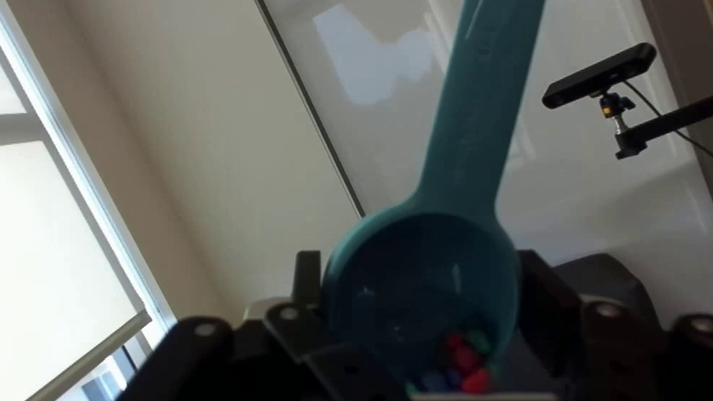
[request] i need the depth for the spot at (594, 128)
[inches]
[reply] Its depth is about 68.7 inches.
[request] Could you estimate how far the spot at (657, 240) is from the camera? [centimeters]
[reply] Somewhere near 179.1 centimeters.
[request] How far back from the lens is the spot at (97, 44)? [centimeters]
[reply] Estimated at 185.3 centimeters.
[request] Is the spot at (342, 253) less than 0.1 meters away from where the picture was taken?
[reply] no
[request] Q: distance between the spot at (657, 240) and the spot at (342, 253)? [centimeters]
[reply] Around 191.1 centimeters, point to point.
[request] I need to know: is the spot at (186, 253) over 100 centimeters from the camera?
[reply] yes
